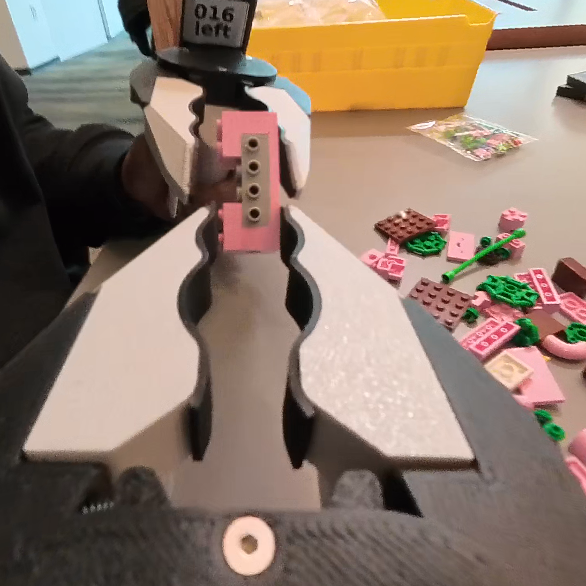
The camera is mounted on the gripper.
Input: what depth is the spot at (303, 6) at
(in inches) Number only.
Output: 22.1
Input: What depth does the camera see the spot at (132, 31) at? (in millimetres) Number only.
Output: 1957
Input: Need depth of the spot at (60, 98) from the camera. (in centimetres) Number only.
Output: 296.8
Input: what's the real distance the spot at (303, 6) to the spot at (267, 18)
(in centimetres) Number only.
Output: 5.3
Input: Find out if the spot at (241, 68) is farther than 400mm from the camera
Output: no
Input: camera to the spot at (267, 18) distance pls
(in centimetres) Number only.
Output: 56.0
